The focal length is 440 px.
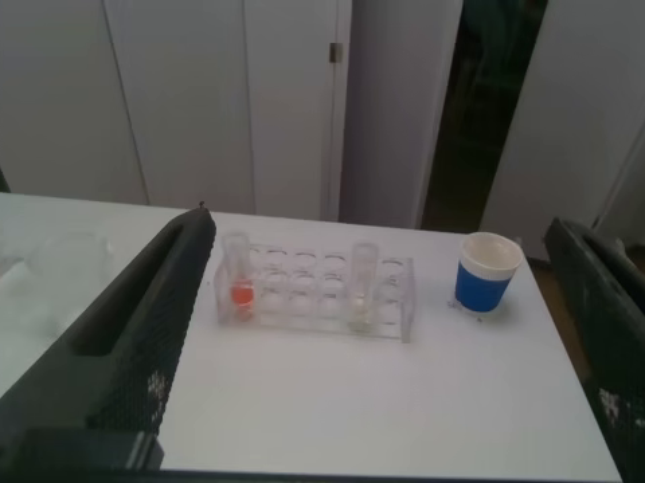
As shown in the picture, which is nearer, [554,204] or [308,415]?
[308,415]

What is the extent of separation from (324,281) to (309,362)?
9.6 centimetres

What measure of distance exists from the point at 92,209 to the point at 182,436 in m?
0.468

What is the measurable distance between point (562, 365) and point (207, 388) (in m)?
0.411

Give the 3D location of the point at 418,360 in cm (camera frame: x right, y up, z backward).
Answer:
(11.4, -14.0, -50.7)

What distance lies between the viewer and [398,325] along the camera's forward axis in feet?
1.810

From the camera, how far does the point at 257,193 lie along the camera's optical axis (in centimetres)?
151.1

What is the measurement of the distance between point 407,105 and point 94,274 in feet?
3.104

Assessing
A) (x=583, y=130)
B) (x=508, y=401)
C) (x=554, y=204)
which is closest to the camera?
(x=508, y=401)

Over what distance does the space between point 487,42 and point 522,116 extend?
118.4 centimetres

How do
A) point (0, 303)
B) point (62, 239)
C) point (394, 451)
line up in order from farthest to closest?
point (0, 303)
point (62, 239)
point (394, 451)

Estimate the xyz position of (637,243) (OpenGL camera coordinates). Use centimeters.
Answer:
(138.3, -0.9, -183.1)

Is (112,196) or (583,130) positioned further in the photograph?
(112,196)

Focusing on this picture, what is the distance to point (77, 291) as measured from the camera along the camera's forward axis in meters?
0.491

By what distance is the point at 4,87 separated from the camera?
1.310m

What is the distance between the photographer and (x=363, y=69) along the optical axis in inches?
48.63

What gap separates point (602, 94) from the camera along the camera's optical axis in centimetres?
131.4

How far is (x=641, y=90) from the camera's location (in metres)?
1.266

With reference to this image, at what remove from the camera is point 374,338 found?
533 mm

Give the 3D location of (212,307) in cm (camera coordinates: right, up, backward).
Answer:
(-14.1, -8.6, -57.1)

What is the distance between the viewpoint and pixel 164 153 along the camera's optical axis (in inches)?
59.61

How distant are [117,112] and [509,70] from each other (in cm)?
201.3
